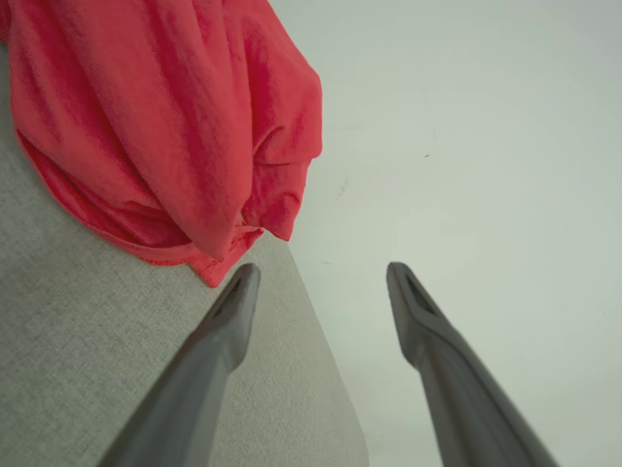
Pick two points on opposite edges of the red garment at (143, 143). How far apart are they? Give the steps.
True size ≈ 13.0 cm
Edge pixels: (21, 143), (321, 143)
Size in pixels = 321 - 21 = 300 px
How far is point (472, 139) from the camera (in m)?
0.533
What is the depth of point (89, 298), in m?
0.135
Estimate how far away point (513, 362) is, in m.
0.770
